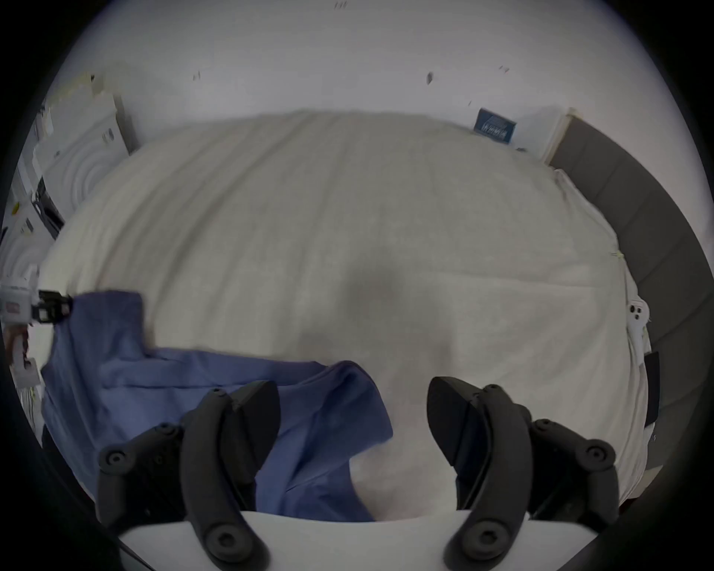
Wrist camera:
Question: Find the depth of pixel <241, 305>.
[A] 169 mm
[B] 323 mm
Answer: A

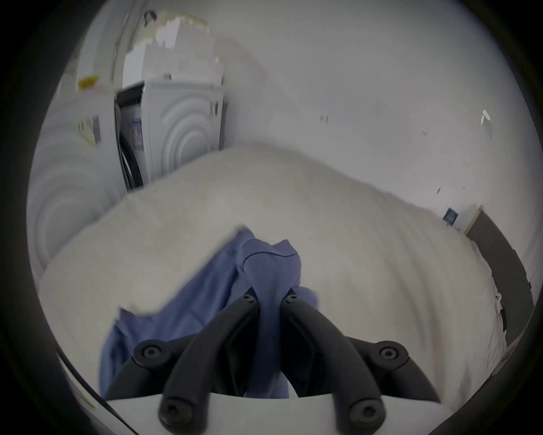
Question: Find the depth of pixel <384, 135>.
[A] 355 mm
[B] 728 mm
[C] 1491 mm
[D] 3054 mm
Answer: B

